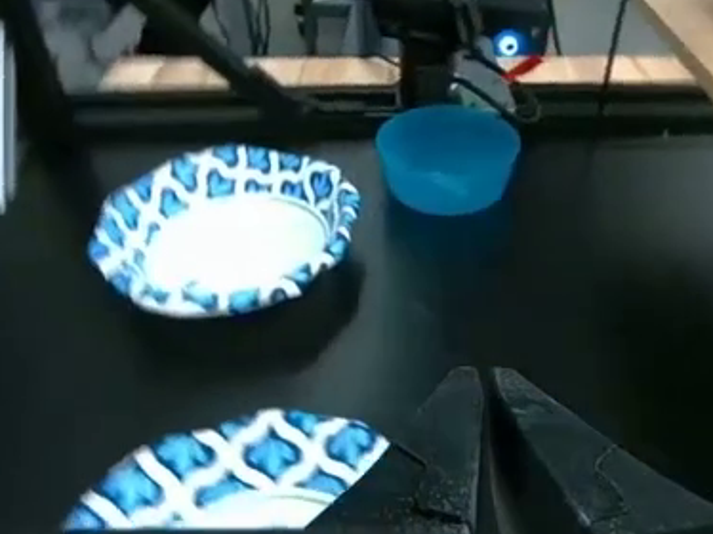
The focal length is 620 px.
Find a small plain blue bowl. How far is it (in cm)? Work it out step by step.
Pixel: (447, 145)
Edges: (382, 160), (515, 160)
Apparent size = 515 - 382 = 133 px
True size ≈ 10.7 cm
Distance = focal length · true size / apparent size = 620 · 10.7 / 133 = 49.9 cm
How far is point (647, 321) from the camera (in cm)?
41.7
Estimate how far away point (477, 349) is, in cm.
39.6
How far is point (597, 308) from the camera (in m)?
0.426
